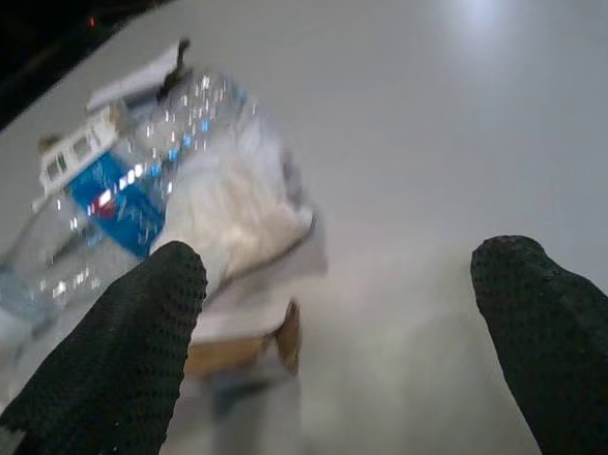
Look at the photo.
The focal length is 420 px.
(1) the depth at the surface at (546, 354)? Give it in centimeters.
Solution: 7.1
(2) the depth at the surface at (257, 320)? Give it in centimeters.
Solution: 14.7
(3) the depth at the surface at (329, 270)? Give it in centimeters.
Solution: 14.7
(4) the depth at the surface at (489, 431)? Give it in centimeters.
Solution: 9.2
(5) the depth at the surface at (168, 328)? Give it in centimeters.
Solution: 7.8
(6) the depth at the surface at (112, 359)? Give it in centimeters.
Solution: 6.1
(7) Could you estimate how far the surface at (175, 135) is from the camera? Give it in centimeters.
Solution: 19.5
